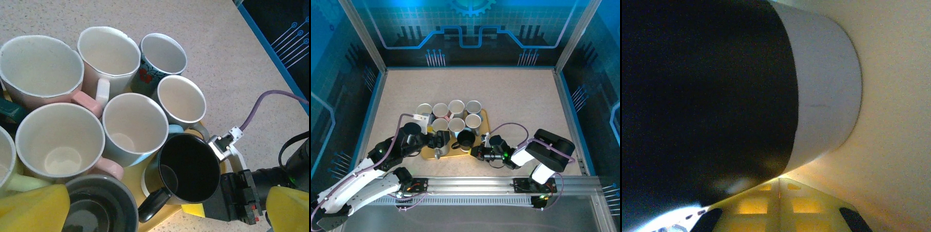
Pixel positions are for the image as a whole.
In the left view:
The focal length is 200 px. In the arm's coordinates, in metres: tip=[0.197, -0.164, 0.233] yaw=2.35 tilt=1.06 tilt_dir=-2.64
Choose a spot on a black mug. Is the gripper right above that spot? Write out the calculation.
Black mug: pixel (187, 167)
Going straight down, the gripper lands at: (97, 221)
Error right in the picture ~ 0.118 m
Error up in the picture ~ 0.080 m
Picture right, in the arm's axes = (cos(yaw), sin(yaw)) = (cos(2.35), sin(2.35)) = (-0.703, 0.711)
Picture up, in the arm's axes = (-sin(yaw), cos(yaw)) = (-0.711, -0.703)
Move = error right * picture right + error up * picture up = 0.118 * (-0.703, 0.711) + 0.080 * (-0.711, -0.703) = (-0.140, 0.028) m
Target = tip + move = (0.197, -0.164) + (-0.140, 0.028) = (0.057, -0.136) m
Distance to move = sqrt((-0.140)**2 + 0.028**2) = 0.143 m
Lined up (within 0.02 m)? 0.143 >= 0.02, so no
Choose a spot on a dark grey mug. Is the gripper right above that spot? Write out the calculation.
Dark grey mug: pixel (97, 218)
Going straight down, the gripper lands at: (97, 221)
Error right in the picture ~ -0.001 m
Error up in the picture ~ 0.004 m
Picture right, in the arm's axes = (cos(yaw), sin(yaw)) = (cos(2.35), sin(2.35)) = (-0.703, 0.711)
Picture up, in the arm's axes = (-sin(yaw), cos(yaw)) = (-0.711, -0.703)
Move = error right * picture right + error up * picture up = -0.001 * (-0.703, 0.711) + 0.004 * (-0.711, -0.703) = (-0.002, -0.004) m
Target = tip + move = (0.197, -0.164) + (-0.002, -0.004) = (0.195, -0.168) m
Distance to move = sqrt((-0.002)**2 + (-0.004)**2) = 0.004 m
Lined up (within 0.02 m)? 0.004 < 0.02, so yes
